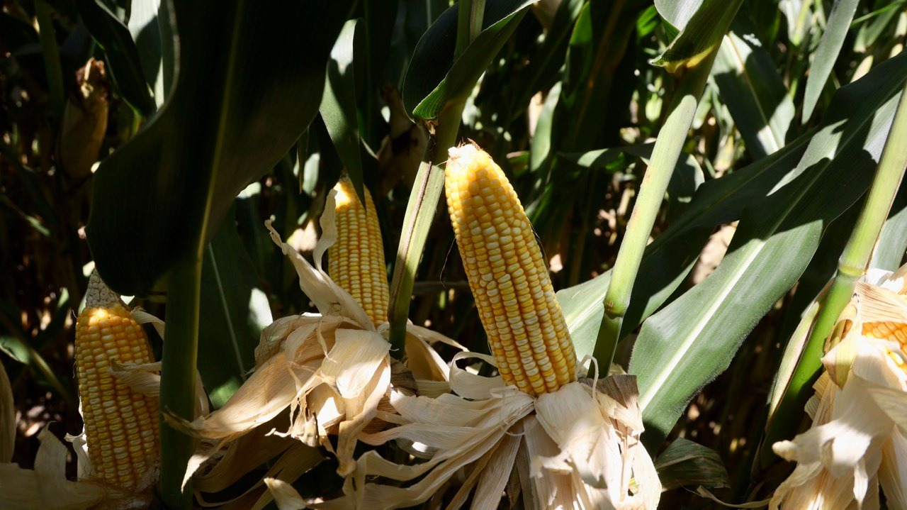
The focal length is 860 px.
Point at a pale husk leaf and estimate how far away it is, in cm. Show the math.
Position in the image: (322, 281)
Endpoints: (269, 220), (363, 328)
Size in pixels = sqrt((363 - 269)**2 + (328 - 220)**2) = 143 px
Actual size ~ 10.5 cm
Depth = focal length * actual size / size in pixels = 860 * 10.5 / 143 = 63.1 cm
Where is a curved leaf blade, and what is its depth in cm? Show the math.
Position in the image: (677, 246)
Endpoints: (572, 337), (809, 133)
Size in pixels = sqrt((809 - 572)**2 + (337 - 133)**2) = 313 px
Actual size ~ 26.7 cm
Depth = focal length * actual size / size in pixels = 860 * 26.7 / 313 = 73.4 cm
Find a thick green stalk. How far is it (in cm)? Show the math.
Position in the image: (650, 204)
Endpoints: (599, 364), (716, 46)
Size in pixels = sqrt((716 - 599)**2 + (364 - 46)**2) = 339 px
Actual size ~ 21.5 cm
Depth = focal length * actual size / size in pixels = 860 * 21.5 / 339 = 54.5 cm
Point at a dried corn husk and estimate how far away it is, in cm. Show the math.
Position in the image: (311, 379)
Endpoints: (186, 479), (385, 324)
Size in pixels = sqrt((385 - 186)**2 + (479 - 324)**2) = 252 px
Actual size ~ 17.2 cm
Depth = focal length * actual size / size in pixels = 860 * 17.2 / 252 = 58.7 cm
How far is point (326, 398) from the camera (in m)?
0.584
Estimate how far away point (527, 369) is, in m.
0.568
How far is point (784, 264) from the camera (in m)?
0.639
